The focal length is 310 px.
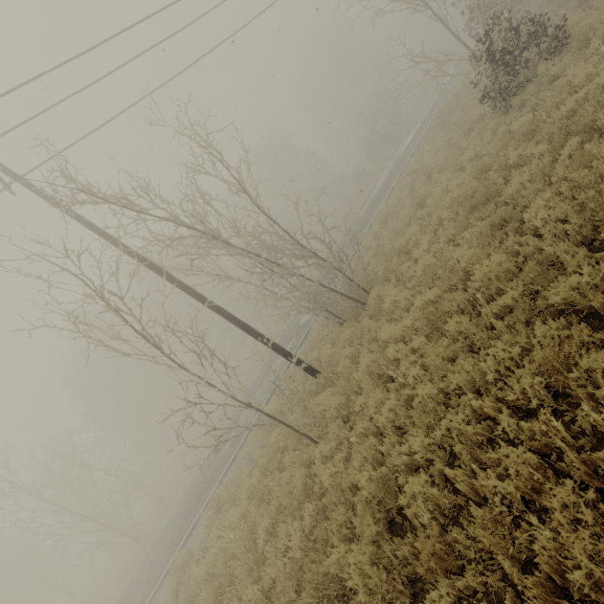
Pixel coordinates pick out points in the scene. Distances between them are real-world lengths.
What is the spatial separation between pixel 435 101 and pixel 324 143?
34208mm

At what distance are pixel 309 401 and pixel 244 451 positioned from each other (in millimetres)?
5869

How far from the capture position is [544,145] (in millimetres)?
7158

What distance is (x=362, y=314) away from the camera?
1088 cm

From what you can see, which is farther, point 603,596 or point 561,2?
point 561,2

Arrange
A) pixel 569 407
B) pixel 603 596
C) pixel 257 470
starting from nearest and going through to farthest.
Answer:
pixel 603 596 → pixel 569 407 → pixel 257 470

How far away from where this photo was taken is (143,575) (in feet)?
49.7

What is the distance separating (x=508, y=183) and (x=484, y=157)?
3092mm

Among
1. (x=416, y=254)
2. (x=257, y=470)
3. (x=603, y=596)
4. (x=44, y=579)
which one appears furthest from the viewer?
(x=44, y=579)

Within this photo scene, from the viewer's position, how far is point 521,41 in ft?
31.2

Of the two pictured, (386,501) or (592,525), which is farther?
(386,501)

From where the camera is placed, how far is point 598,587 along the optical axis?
2.64m

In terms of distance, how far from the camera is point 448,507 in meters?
4.17

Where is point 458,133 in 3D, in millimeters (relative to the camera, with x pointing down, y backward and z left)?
(-7288, -13274, -6768)

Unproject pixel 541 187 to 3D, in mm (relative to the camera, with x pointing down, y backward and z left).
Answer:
(-2333, -6233, -4871)

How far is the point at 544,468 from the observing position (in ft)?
11.5

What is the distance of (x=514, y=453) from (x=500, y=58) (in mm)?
12937

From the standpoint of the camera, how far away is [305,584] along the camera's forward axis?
195 inches

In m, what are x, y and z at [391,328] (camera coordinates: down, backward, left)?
(0.71, -8.11, -2.39)

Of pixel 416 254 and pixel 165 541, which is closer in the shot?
pixel 416 254

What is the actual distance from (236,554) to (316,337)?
8.48 meters
